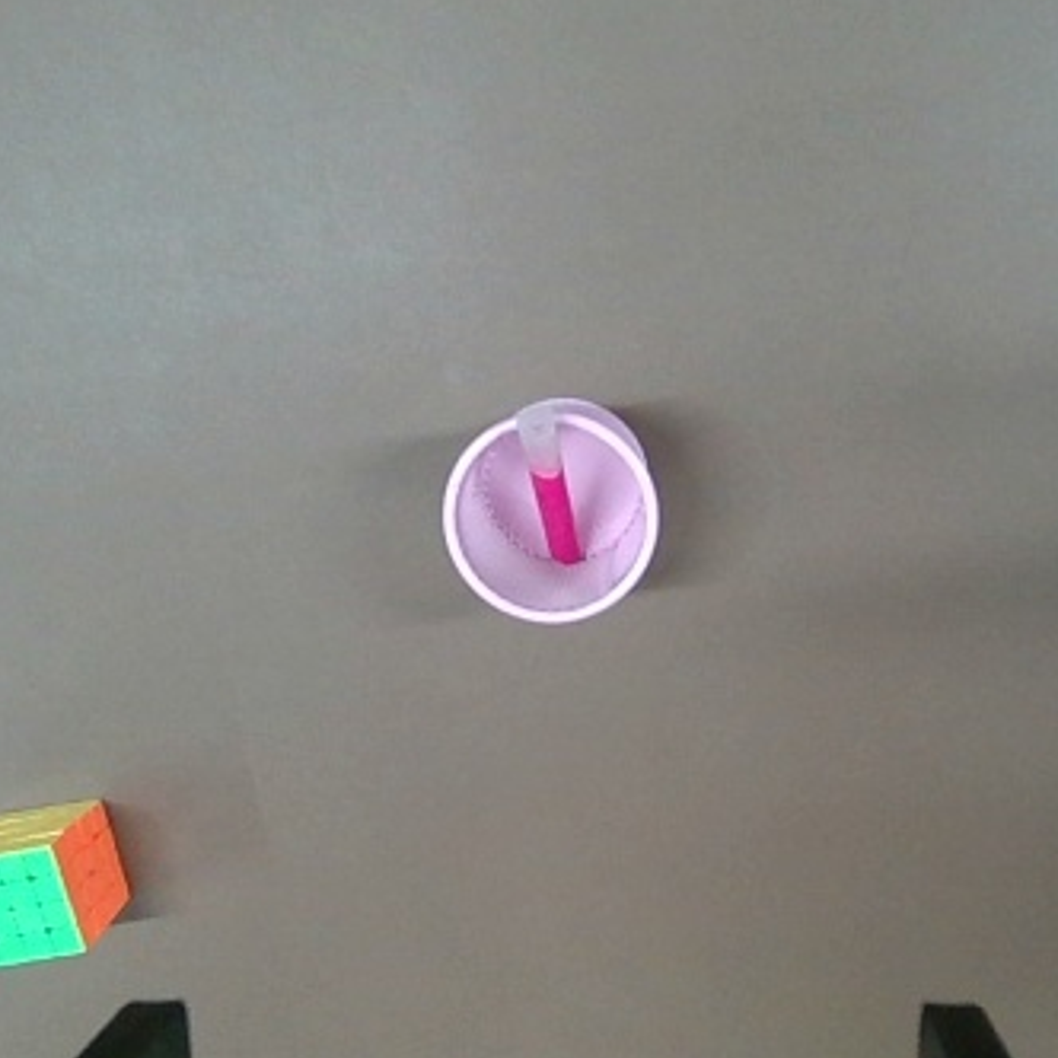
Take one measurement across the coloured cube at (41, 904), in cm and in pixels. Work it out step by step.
True size ≈ 7.9 cm
Endpoints: (14, 814), (57, 958)
Apparent size = √((57 - 14)² + (958 - 814)²) = 150 px
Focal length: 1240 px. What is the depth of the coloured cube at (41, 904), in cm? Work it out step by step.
Depth = focal length · true size / apparent size = 1240 · 7.9 / 150 = 65.3 cm
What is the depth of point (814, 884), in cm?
66.7
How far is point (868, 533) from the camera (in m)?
0.619
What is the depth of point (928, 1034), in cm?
14.5
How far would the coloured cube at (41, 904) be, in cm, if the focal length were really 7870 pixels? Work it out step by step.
Depth = focal length · true size / apparent size = 7870 · 7.9 / 150 = 414.5 cm
